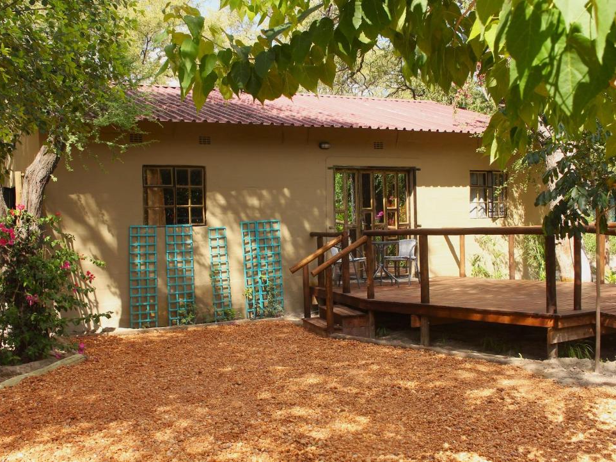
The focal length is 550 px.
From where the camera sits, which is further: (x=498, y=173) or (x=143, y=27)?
(x=143, y=27)

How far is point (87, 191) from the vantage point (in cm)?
800

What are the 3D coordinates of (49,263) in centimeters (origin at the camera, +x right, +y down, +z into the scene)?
(-275, 35, 592)

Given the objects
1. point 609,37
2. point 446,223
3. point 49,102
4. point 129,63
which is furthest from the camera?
point 446,223

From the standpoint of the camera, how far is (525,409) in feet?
13.6

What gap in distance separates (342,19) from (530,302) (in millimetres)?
5894

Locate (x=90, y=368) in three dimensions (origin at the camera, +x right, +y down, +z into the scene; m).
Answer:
(-2.29, 1.45, 5.84)

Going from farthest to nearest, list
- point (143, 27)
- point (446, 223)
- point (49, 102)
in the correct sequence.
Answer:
point (143, 27)
point (446, 223)
point (49, 102)

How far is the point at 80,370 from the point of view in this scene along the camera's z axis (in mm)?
5778

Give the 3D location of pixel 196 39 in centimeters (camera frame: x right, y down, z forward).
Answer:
(-31, -52, 151)

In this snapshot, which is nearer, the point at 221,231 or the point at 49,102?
the point at 49,102

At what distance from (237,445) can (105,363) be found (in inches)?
119

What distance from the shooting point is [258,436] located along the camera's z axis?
3762 millimetres

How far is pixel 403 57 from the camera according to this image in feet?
7.16

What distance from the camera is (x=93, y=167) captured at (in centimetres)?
804

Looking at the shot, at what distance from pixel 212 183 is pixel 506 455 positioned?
633 cm

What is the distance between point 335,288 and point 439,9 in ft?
23.3

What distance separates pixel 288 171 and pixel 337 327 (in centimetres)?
306

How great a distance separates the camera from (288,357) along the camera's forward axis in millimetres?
6137

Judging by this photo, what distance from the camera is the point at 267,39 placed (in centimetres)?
175

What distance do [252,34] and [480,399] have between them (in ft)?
69.8

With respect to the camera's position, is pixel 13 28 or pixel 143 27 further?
pixel 143 27

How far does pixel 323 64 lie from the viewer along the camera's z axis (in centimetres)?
188
